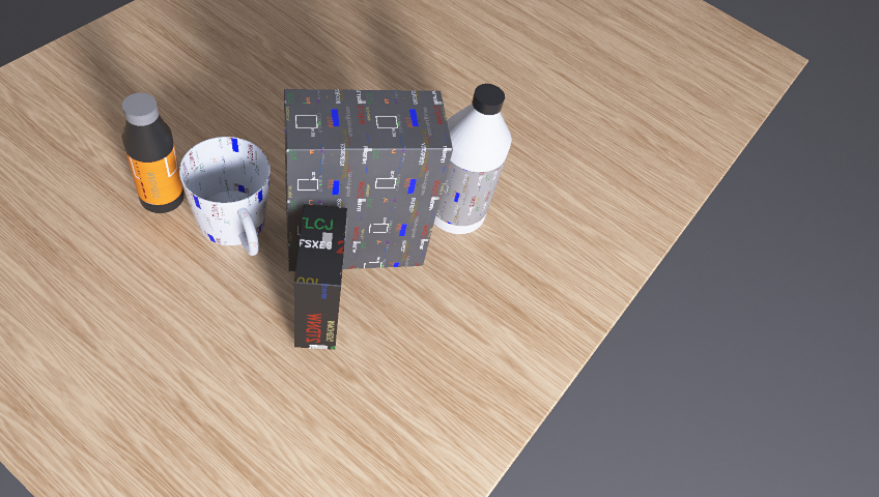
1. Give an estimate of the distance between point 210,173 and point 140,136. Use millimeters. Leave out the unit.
97
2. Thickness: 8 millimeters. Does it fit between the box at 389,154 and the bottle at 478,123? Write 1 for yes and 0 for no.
1
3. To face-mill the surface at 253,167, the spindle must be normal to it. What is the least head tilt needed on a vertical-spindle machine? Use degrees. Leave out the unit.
85
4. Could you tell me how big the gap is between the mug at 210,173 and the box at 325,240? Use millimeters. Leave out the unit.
43
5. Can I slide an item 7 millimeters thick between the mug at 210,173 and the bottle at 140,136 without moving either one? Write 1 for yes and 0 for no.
1
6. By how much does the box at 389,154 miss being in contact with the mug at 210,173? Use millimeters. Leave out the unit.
15
